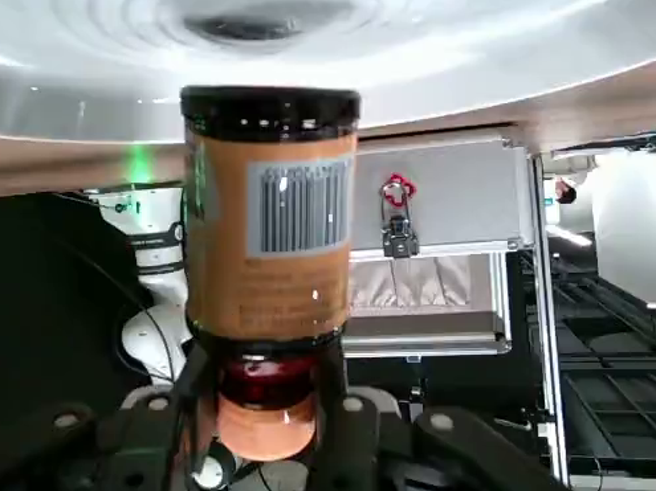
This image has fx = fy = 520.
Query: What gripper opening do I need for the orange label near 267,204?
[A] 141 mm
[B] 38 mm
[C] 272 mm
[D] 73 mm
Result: B
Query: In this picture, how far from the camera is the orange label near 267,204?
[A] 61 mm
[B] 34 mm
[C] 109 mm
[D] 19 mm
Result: C
